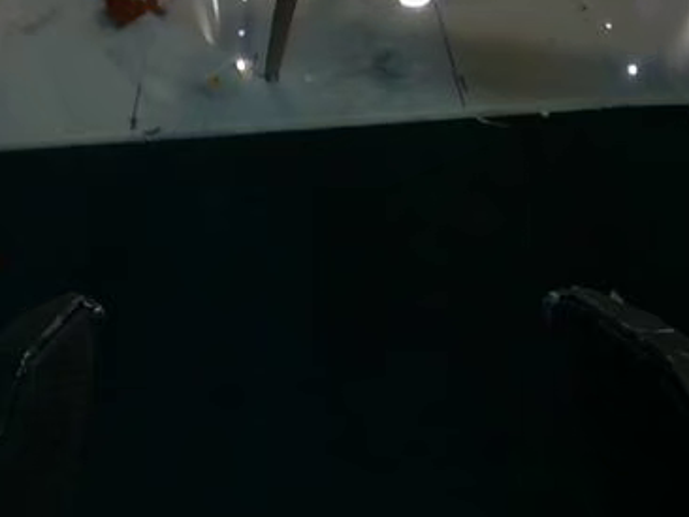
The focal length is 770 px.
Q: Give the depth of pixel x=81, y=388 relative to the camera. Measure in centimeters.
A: I'd say 10.0 cm.
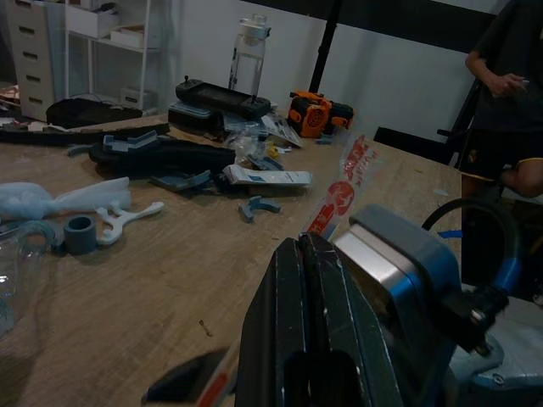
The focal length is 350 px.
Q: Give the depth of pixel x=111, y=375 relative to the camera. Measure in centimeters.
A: I'd say 23.9 cm.
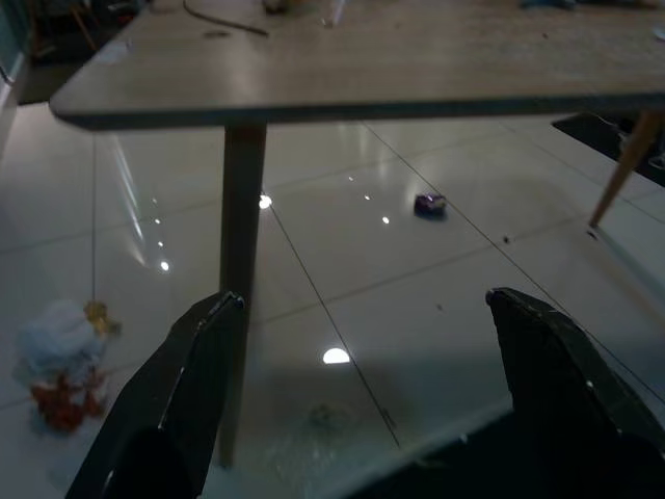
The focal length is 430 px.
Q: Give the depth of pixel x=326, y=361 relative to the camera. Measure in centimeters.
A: I'd say 95.4 cm.
